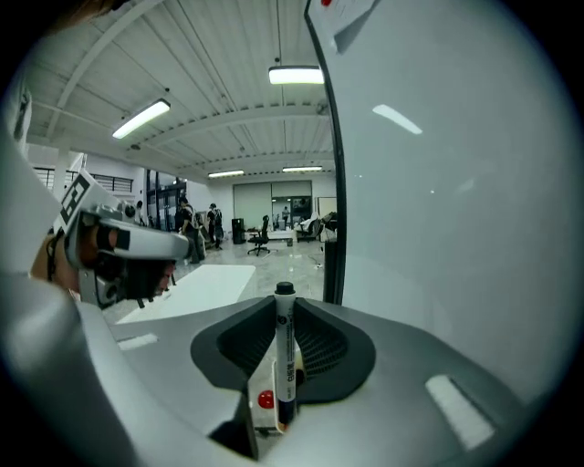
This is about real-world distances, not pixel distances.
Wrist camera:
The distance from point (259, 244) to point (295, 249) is 1.00 m.
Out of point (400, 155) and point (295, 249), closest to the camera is point (400, 155).
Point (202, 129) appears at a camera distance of 1.66 m.
